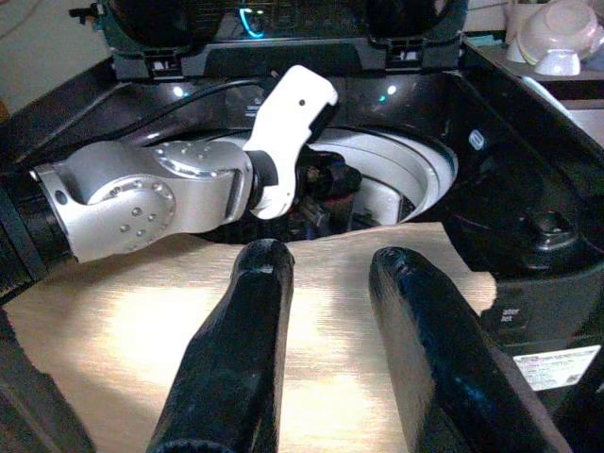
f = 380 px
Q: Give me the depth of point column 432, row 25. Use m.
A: About 0.500 metres.
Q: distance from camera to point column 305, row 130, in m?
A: About 0.297 metres.
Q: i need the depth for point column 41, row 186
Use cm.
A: About 19.5 centimetres.
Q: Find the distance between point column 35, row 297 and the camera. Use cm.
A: About 24.9 centimetres.
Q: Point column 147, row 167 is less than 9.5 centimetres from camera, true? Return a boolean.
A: False
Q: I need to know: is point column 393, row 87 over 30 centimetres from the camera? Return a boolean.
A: True
